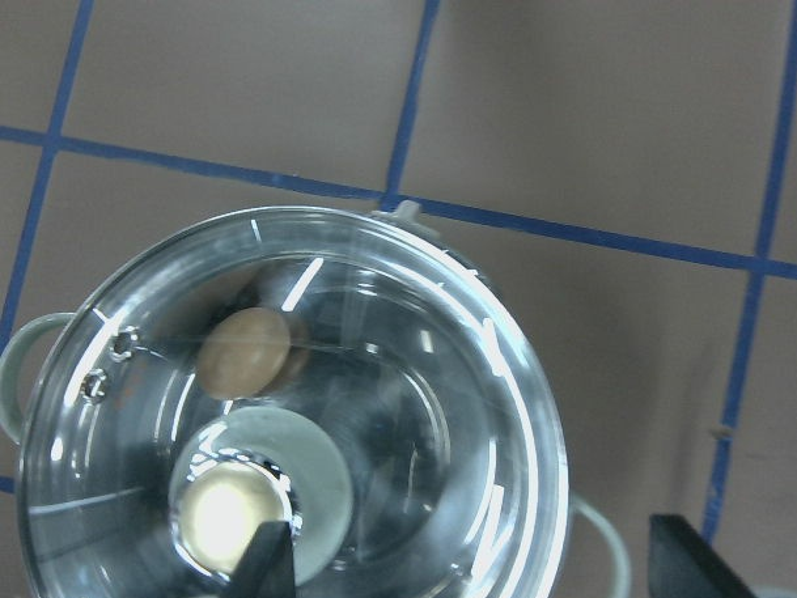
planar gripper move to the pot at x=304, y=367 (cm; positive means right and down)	-8, +0
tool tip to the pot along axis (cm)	20
